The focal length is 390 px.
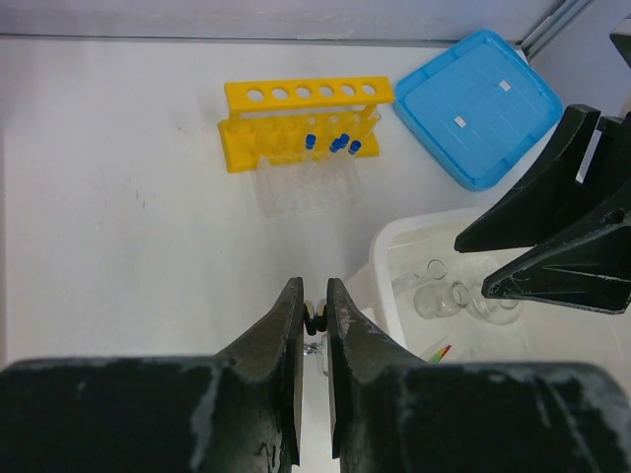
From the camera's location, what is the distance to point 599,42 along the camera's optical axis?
0.725 meters

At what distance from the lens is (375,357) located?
0.076m

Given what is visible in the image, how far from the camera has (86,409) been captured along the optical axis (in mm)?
31

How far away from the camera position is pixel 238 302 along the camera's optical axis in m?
0.474

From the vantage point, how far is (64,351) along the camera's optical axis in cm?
40.6

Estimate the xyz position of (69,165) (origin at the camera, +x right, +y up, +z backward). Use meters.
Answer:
(-0.311, 0.087, -0.469)

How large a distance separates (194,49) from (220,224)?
0.283 metres

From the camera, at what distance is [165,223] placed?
18.87 inches

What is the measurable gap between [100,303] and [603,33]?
0.950 metres

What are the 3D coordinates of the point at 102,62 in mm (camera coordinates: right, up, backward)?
(-303, 239, -525)

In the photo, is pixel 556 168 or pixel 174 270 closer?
pixel 556 168

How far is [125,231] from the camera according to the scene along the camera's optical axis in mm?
463

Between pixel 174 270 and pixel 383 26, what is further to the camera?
pixel 383 26

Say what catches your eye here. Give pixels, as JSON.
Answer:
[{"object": "rack", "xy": [301, 123]}]

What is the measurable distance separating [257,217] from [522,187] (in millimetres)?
339

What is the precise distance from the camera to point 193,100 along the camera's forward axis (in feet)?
1.797

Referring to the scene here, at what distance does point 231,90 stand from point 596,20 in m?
0.723

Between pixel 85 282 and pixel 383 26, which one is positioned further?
pixel 383 26
